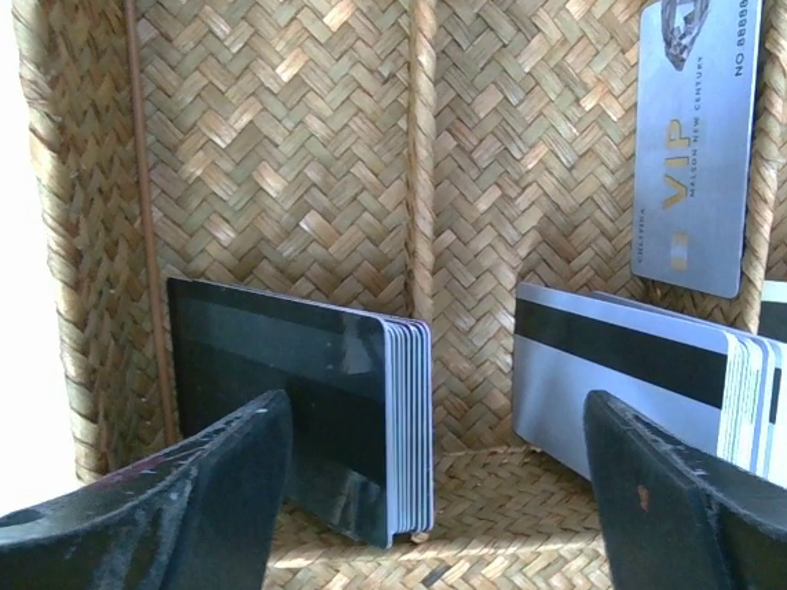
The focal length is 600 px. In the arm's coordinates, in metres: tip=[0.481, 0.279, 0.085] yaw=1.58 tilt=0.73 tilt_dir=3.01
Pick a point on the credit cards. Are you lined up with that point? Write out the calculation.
Credit cards: pixel (641, 376)
Going straight down, the gripper lands at: (438, 399)
Error right in the image ~ 0.052 m
Error up in the image ~ 0.006 m
Image right, in the arm's axes = (cos(yaw), sin(yaw)) = (cos(1.58), sin(1.58)) = (-0.009, 1.000)
Image up, in the arm's axes = (-sin(yaw), cos(yaw)) = (-1.000, -0.009)
Move = error right * image right + error up * image up = 0.052 * (-0.009, 1.000) + 0.006 * (-1.000, -0.009) = (-0.006, 0.052) m
Target = tip + move = (0.481, 0.279) + (-0.006, 0.052) = (0.475, 0.331) m
Length of the move = sqrt((-0.006)**2 + 0.052**2) = 0.052 m
Lined up (within 0.02 m)? 0.052 >= 0.02, so no
